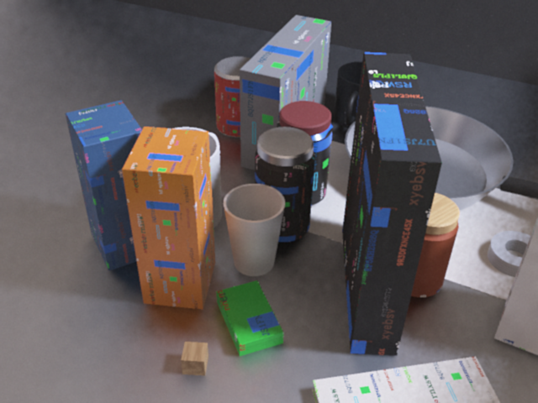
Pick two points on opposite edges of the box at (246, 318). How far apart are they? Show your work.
True size ≈ 5.3 cm
Opposite edges: (228, 326), (271, 308)
Size in pixels = √((271 − 228)² + (326 − 308)²) = 47 px
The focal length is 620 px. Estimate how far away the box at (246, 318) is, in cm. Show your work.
Depth = focal length × true size ÷ size in pixels = 620 × 5.3 ÷ 47 = 69.9 cm
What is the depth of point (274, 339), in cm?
67.3
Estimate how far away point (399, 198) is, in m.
0.537
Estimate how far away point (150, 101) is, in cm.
108.9
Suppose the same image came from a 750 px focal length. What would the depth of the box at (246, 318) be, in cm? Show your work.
Depth = focal length × true size ÷ size in pixels = 750 × 5.3 ÷ 47 = 84.6 cm
